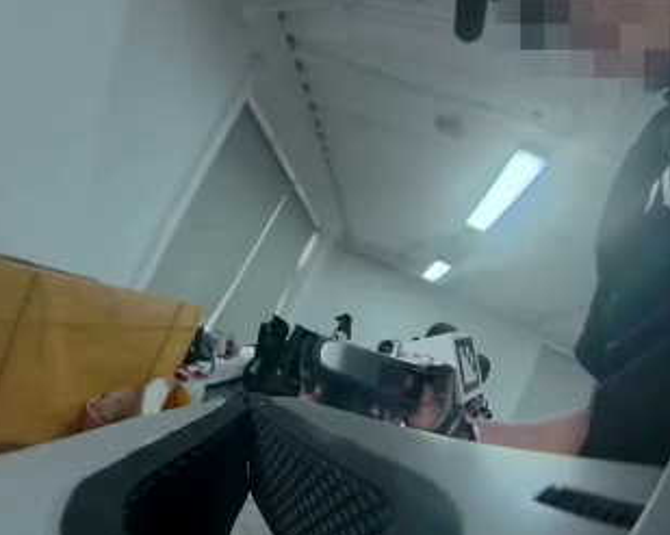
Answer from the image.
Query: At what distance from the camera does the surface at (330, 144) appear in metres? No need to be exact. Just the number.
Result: 3.0
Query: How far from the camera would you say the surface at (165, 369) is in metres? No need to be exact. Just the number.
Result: 2.3
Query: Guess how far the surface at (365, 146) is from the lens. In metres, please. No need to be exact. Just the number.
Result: 2.8
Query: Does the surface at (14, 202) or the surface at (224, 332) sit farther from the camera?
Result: surface at (224, 332)
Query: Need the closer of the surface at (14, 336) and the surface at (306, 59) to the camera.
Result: surface at (14, 336)
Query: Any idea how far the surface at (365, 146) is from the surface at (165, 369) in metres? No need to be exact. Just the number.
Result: 2.5
